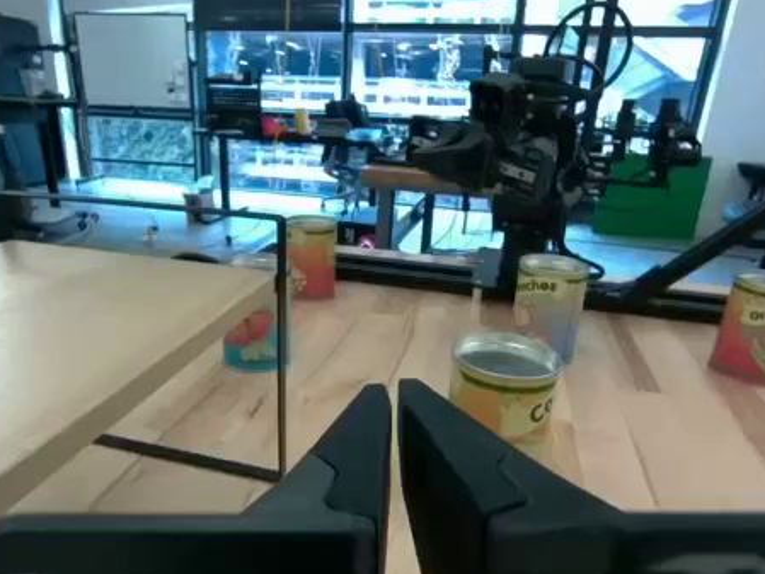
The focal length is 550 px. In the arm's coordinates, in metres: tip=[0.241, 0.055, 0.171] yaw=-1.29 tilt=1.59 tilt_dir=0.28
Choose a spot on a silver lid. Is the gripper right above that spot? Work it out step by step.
Silver lid: pixel (510, 344)
Where the gripper would land: (376, 561)
Gap right in the image ~ 0.106 m
Gap up in the image ~ 0.238 m
Image right, in the arm's axes = (cos(yaw), sin(yaw)) = (cos(-1.29), sin(-1.29)) = (0.277, -0.961)
Image up, in the arm's axes = (-sin(yaw), cos(yaw)) = (0.961, 0.277)
Move = gap right * image right + gap up * image up = 0.106 * (0.277, -0.961) + 0.238 * (0.961, 0.277) = (0.258, -0.036) m
Goal = tip + move = (0.241, 0.055) + (0.258, -0.036) = (0.499, 0.019) m
Length of the move = sqrt(0.258**2 + (-0.036)**2) = 0.260 m
Lined up (within 0.02 m)? 0.260 >= 0.02, so no
